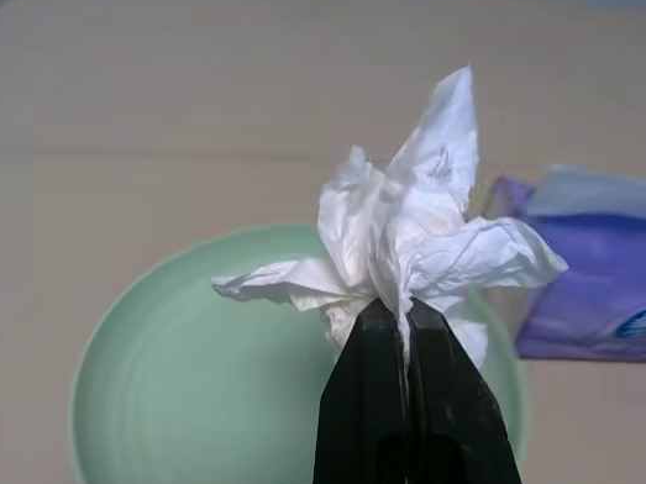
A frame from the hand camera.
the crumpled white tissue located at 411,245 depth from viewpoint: 5in
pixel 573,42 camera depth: 28in
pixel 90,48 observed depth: 21in
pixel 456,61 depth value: 24in
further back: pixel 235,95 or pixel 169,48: Pixel 169,48
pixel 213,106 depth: 18in
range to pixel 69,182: 14in
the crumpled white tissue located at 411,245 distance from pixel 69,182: 12in
